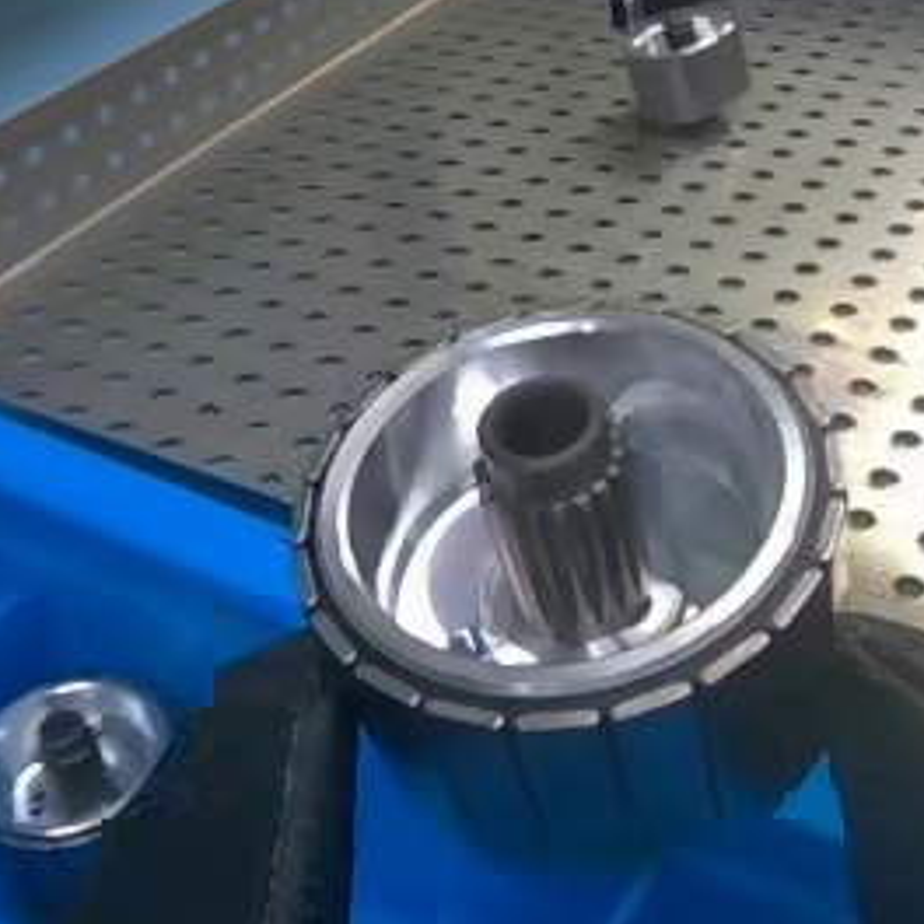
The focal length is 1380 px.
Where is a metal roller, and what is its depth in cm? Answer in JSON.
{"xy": [572, 523], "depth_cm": 9.0}
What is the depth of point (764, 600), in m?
0.089
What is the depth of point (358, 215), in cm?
39.1
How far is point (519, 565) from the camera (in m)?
0.093
